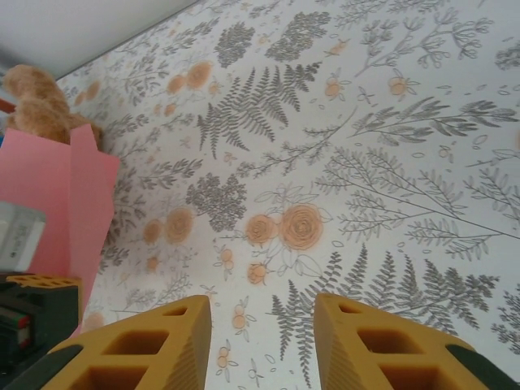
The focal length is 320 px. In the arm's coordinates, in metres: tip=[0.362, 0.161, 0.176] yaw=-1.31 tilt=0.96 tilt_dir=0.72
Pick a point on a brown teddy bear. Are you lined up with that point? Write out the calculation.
Brown teddy bear: at (32, 101)
Going straight down, the gripper lands at: (388, 313)
Error right in the image ~ -0.353 m
Error up in the image ~ 0.244 m
Image right, in the arm's axes = (cos(yaw), sin(yaw)) = (cos(-1.31), sin(-1.31)) = (0.258, -0.966)
Image up, in the arm's axes = (-sin(yaw), cos(yaw)) = (0.966, 0.258)
Move = error right * image right + error up * image up = -0.353 * (0.258, -0.966) + 0.244 * (0.966, 0.258) = (0.145, 0.404) m
Target = tip + move = (0.362, 0.161) + (0.145, 0.404) = (0.507, 0.565) m
Length of the move = sqrt(0.145**2 + 0.404**2) = 0.429 m
Lined up (within 0.02 m)? 0.429 >= 0.02, so no
